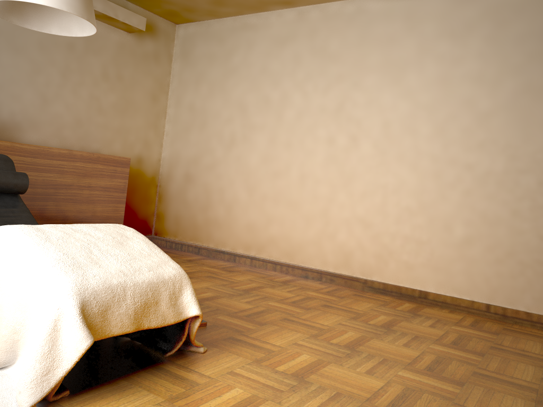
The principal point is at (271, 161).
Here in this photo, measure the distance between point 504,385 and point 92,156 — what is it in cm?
334

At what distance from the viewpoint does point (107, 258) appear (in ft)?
6.01

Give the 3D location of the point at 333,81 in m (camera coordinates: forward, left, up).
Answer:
(4.13, -0.55, 0.70)

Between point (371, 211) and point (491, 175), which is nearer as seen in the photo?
point (491, 175)

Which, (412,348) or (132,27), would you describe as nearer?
(412,348)

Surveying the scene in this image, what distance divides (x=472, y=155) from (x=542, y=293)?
1040 millimetres

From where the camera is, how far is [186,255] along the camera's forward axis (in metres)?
4.67

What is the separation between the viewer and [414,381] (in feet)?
6.56

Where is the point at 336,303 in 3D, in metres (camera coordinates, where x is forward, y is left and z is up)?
(3.25, -0.46, -0.99)

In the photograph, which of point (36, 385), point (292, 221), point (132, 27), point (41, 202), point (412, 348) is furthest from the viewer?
point (132, 27)

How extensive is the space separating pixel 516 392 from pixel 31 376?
1.89 m

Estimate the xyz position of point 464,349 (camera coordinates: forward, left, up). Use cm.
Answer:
(251, -104, -101)

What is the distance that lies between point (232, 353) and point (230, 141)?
9.25 feet

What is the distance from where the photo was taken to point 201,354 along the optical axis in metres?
2.06

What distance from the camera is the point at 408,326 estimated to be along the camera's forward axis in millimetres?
2853

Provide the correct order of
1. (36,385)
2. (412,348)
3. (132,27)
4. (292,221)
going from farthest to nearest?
(132,27) → (292,221) → (412,348) → (36,385)

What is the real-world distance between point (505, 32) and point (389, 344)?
2.39 m

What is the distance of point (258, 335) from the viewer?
7.88 feet

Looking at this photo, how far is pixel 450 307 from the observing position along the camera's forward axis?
342 cm

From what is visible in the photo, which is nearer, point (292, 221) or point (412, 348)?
point (412, 348)

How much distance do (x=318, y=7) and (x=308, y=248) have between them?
86.2 inches

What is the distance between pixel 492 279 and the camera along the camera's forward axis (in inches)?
130

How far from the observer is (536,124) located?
324cm
